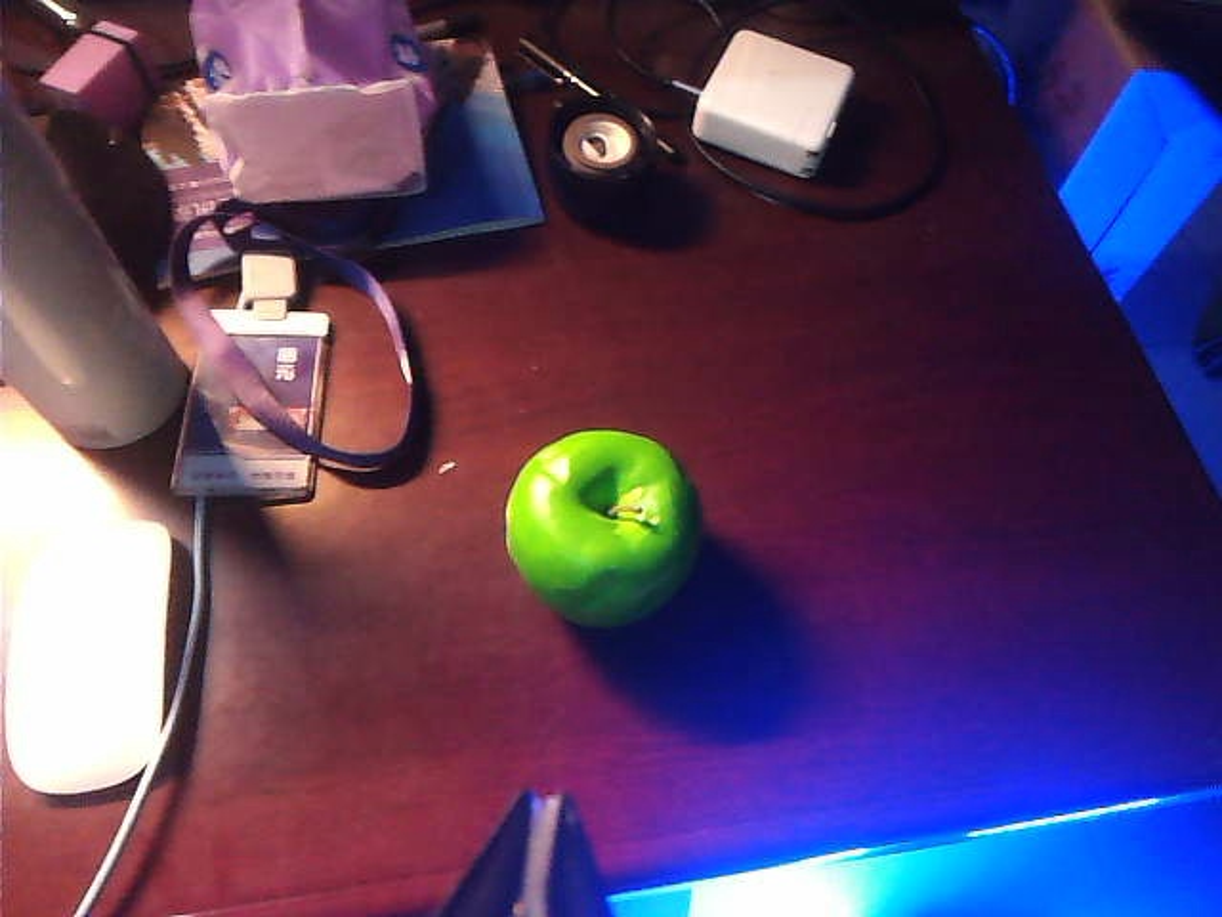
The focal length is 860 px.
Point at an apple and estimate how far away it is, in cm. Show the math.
Pixel: (602, 526)
Endpoints: (550, 444), (658, 606)
Apparent size = √((658 − 550)² + (606 − 444)²) = 195 px
Physical size ≈ 7.8 cm
Depth = focal length × physical size ÷ apparent size = 860 × 7.8 ÷ 195 = 34.4 cm
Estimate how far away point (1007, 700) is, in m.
0.379
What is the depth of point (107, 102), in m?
0.490
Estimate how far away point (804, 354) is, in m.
0.465
